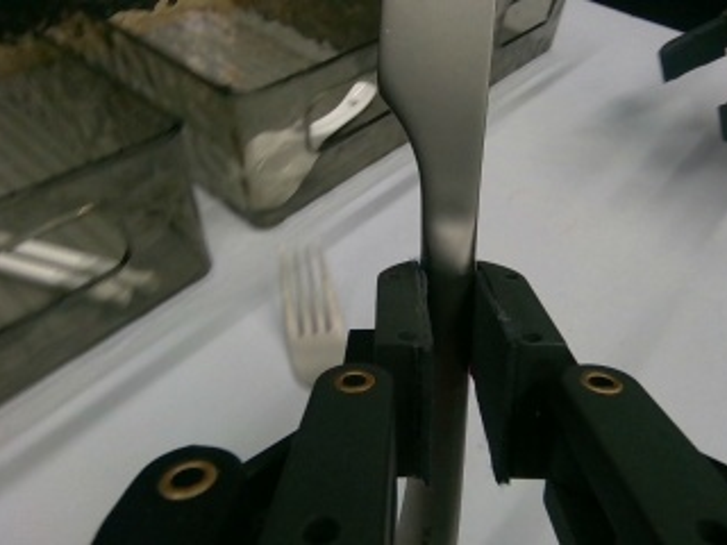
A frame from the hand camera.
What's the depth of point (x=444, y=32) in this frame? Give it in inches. I'd estimate 3.4 inches.
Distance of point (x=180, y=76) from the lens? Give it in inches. Looks like 8.8 inches.
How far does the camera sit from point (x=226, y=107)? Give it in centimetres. I'd estimate 21.3 centimetres.
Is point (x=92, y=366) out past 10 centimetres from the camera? yes
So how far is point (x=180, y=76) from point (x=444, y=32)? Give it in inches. Best guess: 6.8 inches.
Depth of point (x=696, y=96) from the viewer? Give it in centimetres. The depth is 37.1 centimetres.
